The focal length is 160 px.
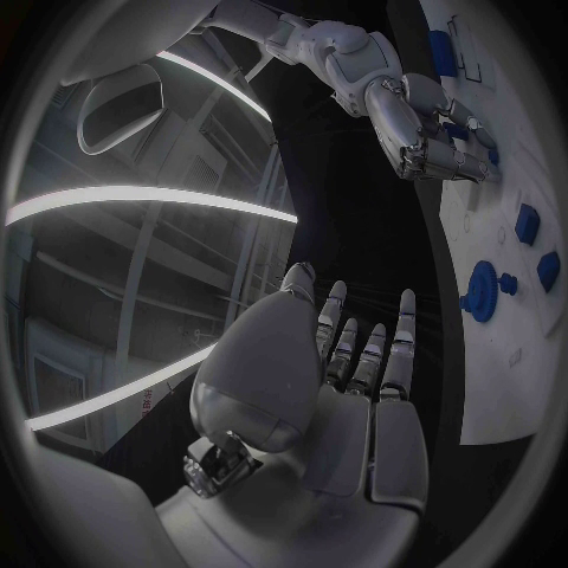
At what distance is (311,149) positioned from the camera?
50.37 inches

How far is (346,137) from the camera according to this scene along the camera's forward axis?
103.1cm

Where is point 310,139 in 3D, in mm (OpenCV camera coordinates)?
(228, -1078, 1233)

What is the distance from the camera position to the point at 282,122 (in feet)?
4.22

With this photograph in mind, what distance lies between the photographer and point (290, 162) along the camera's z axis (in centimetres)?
150.5

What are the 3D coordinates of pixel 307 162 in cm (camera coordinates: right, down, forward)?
(20.6, -95.4, 137.8)

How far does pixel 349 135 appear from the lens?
1003mm

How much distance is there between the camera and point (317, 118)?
3.608 ft

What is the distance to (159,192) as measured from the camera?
99.5 cm

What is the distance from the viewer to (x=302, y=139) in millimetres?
1279

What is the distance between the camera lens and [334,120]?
1.03 meters

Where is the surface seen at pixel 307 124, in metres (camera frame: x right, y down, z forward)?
(0.194, -1.175, 1.179)
